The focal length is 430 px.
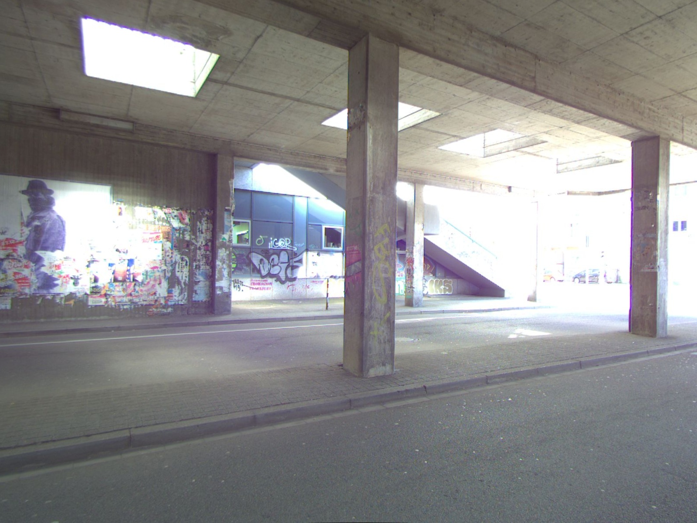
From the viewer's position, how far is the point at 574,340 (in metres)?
7.73

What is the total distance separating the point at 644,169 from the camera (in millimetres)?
8894

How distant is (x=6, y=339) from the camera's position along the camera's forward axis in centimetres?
834

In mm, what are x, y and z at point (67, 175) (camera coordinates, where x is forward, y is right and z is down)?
(10792, -6884, -2030)

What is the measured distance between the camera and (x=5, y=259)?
10.2 meters

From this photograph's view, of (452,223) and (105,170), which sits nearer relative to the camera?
(105,170)

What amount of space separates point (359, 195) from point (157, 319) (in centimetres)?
766

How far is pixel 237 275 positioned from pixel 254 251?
3.59 feet

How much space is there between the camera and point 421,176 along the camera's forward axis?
52.4ft

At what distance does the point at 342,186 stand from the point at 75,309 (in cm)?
886

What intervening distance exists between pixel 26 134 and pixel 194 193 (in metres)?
3.89

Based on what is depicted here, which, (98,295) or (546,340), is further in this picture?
(98,295)

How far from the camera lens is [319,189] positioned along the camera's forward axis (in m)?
16.2

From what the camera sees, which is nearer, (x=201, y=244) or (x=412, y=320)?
(x=412, y=320)

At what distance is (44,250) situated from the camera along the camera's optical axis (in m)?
10.6

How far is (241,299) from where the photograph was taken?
52.8 ft

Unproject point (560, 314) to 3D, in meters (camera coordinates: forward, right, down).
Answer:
(13.25, 6.66, 1.59)

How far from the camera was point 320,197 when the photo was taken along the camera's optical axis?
714 inches

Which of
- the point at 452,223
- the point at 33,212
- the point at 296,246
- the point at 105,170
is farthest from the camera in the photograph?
the point at 452,223

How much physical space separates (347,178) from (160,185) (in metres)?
8.19

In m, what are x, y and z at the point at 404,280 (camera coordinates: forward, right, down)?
(16.09, 2.11, 0.67)

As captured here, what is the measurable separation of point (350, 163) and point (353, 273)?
135 cm

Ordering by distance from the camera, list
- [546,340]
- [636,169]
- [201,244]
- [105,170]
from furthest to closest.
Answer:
[201,244]
[105,170]
[636,169]
[546,340]
